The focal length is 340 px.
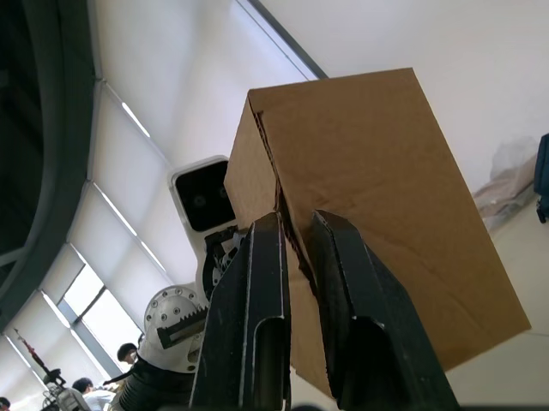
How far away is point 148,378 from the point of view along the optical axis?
0.26 m

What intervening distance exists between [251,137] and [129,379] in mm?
245

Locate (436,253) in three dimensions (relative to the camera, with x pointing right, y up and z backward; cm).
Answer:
(5.3, -1.6, -11.0)

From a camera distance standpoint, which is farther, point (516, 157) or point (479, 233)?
point (516, 157)

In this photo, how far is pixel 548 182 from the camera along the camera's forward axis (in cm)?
42.5

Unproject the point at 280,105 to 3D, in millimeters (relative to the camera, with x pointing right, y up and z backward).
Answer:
(2, 33, -114)

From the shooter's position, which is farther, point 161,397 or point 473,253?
point 161,397

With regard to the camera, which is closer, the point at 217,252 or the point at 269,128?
the point at 269,128

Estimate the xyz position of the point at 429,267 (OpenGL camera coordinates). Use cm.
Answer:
(5.0, -2.1, -10.7)

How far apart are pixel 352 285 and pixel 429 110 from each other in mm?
95

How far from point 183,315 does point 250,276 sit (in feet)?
0.69

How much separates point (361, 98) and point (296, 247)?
0.06 meters

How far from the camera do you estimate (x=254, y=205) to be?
0.14 meters

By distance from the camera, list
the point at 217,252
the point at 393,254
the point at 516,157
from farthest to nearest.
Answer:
the point at 516,157 → the point at 217,252 → the point at 393,254

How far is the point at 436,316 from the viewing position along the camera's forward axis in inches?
3.96

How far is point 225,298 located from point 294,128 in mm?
67

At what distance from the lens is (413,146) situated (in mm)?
122

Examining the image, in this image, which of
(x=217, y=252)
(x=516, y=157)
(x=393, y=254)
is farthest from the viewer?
(x=516, y=157)

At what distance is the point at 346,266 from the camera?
68 millimetres

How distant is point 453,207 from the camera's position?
11.7 cm

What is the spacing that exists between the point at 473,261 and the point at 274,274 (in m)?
0.08

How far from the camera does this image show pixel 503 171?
625 millimetres

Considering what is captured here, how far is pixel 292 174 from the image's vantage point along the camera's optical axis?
0.351 feet
